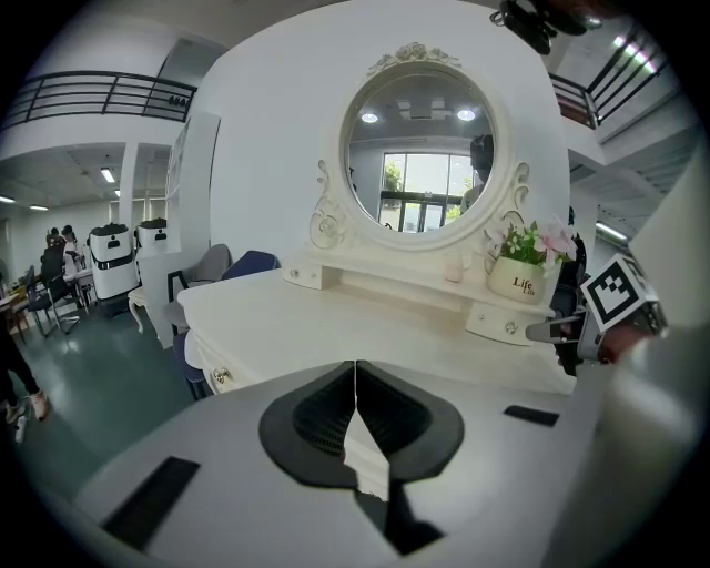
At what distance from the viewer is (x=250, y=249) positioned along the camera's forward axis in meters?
0.842

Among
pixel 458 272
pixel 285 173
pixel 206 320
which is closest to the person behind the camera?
pixel 206 320

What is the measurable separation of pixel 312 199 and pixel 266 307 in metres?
0.440

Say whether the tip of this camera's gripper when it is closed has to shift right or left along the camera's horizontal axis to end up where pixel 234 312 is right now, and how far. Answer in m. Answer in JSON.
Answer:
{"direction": "left", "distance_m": 0.261}

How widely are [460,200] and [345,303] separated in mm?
405

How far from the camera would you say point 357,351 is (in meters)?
0.251

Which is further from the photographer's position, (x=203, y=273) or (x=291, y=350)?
(x=203, y=273)

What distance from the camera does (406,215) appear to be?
456 millimetres

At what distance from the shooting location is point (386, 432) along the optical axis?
0.077 meters

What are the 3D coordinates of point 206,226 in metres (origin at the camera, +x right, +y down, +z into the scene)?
(-1.175, -0.446, 1.066)

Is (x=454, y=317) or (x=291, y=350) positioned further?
(x=454, y=317)

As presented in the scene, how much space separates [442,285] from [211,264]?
1343 millimetres

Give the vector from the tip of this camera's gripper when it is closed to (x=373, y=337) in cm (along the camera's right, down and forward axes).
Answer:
(2.8, 4.6, 17.9)

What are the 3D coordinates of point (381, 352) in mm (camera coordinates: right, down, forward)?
(45, 111, 253)

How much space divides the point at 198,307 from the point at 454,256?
0.636 meters

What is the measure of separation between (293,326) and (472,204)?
49.6 cm

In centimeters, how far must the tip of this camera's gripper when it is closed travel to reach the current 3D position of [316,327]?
20.9

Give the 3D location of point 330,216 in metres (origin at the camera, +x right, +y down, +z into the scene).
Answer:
(-0.075, -0.214, 0.525)

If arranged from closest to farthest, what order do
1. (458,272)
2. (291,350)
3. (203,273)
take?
(291,350), (458,272), (203,273)

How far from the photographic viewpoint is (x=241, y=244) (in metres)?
0.881

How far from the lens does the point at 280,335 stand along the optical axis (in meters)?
0.267

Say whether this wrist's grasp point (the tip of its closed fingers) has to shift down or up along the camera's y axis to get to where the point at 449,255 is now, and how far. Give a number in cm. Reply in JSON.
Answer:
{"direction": "up", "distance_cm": 12.2}

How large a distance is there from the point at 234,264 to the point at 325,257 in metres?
0.664

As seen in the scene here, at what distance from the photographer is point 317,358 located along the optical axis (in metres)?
0.227

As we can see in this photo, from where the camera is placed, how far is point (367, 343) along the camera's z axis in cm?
27.2

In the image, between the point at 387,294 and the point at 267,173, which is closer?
the point at 387,294

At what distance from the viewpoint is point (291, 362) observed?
21.4cm
